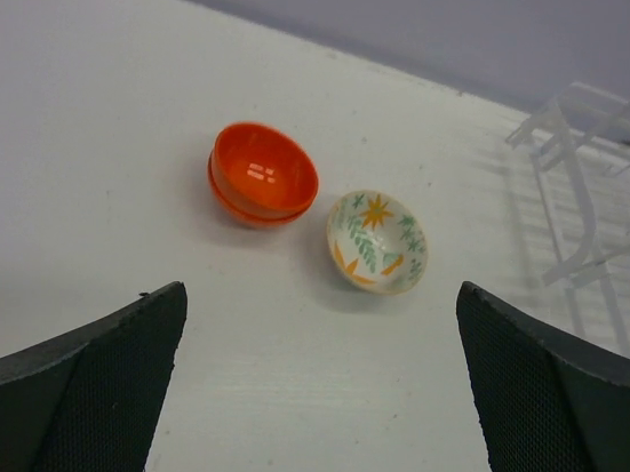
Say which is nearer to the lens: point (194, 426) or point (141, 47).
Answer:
point (194, 426)
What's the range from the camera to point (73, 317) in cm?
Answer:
~39.3 cm
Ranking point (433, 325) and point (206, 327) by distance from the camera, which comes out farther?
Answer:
point (433, 325)
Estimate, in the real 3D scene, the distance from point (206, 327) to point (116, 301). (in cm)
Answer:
~8.3 cm
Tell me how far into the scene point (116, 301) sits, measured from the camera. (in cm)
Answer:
~41.0 cm
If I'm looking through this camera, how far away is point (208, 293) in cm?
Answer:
~44.2 cm
